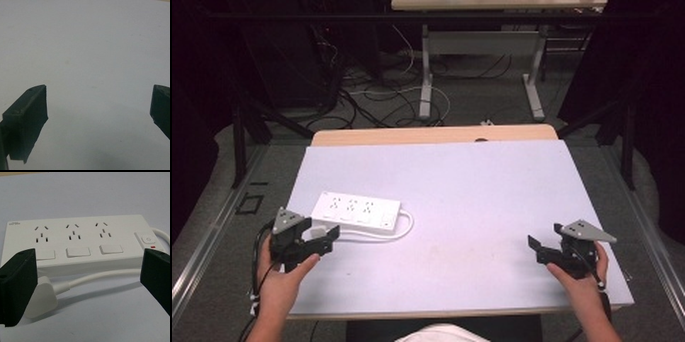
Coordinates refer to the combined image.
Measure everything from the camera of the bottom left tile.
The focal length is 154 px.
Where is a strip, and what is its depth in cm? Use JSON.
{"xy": [78, 241], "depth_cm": 20.8}
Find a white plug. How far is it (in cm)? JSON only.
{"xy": [42, 299], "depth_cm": 15.5}
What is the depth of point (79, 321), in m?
0.17
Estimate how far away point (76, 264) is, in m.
0.19
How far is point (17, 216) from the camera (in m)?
0.27
